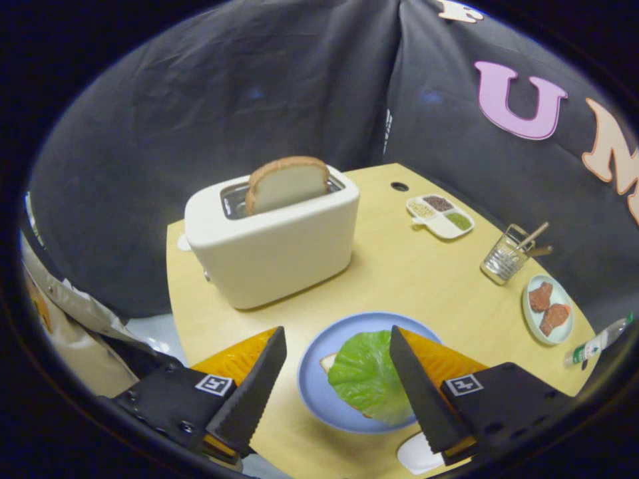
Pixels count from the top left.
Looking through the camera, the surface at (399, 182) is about 62.9 cm away.
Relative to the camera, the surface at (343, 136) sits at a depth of 74.2 cm.
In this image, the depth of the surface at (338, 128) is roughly 71.4 cm.
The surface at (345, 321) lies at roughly 27.2 cm from the camera.
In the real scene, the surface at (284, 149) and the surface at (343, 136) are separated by 23.2 cm, point to point.
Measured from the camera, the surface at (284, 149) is 69.6 cm away.
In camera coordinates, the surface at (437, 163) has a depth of 65.6 cm.
